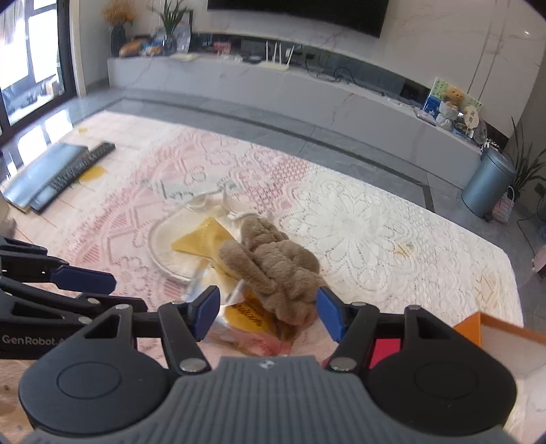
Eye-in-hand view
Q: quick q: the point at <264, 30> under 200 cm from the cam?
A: Yes.
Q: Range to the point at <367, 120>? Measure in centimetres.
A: ~137.4 cm.
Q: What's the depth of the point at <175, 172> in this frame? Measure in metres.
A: ~0.417 m.
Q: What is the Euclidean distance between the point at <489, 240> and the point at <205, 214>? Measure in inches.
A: ~61.0 in.
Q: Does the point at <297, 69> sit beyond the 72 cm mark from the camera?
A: Yes.
